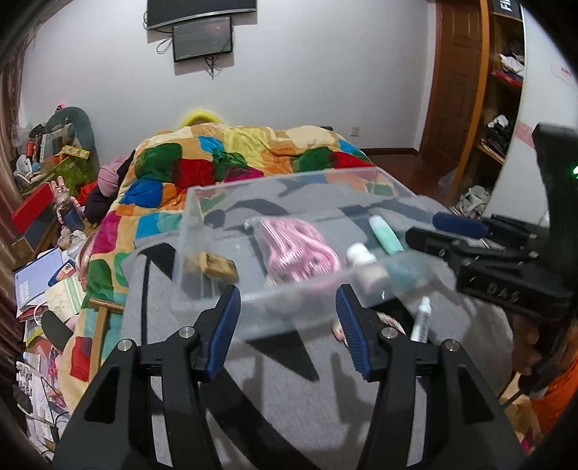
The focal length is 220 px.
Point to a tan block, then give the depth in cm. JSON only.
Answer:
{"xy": [219, 266], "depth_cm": 20.6}

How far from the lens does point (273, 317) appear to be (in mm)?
155

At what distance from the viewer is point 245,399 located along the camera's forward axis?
5.27 inches

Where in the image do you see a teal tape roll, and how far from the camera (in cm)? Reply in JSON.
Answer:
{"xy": [401, 273], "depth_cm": 17.4}

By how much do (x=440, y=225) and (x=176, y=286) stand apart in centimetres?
22.9

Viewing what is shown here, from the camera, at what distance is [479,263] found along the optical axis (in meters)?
0.087

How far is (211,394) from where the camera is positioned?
0.134 m

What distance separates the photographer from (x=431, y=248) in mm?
134

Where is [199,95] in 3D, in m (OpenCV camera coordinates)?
(-0.627, -0.965, 1.246)

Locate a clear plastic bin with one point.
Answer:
(224, 203)

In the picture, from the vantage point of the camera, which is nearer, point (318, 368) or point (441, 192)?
point (318, 368)

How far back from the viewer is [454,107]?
1.382 meters

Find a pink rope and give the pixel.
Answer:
(300, 250)

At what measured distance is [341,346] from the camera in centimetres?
17.0

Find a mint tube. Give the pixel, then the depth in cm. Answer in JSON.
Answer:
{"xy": [385, 237], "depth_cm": 26.2}

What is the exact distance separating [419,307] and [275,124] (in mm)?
1702

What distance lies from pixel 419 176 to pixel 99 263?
87.84 inches

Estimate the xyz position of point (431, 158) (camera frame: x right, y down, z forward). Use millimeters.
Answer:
(1518, -800, 1923)

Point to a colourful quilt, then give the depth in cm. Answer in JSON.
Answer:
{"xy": [253, 159], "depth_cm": 76.0}

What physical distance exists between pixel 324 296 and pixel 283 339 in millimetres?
61

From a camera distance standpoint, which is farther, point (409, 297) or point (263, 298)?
point (409, 297)

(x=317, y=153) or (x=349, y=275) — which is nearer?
(x=349, y=275)

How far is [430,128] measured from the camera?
1.796 metres
